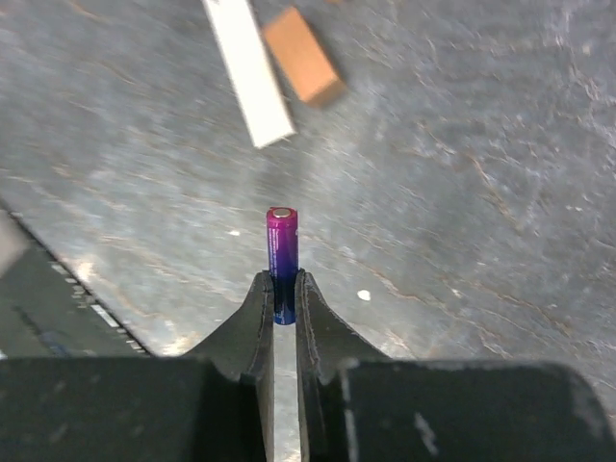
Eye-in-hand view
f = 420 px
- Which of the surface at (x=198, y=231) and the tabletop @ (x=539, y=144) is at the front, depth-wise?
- The tabletop @ (x=539, y=144) sits closer.
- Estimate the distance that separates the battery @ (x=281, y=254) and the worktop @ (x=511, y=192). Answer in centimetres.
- I get 16.2 cm.
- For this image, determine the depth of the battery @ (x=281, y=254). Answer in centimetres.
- Roughly 13.6 cm from the viewpoint.
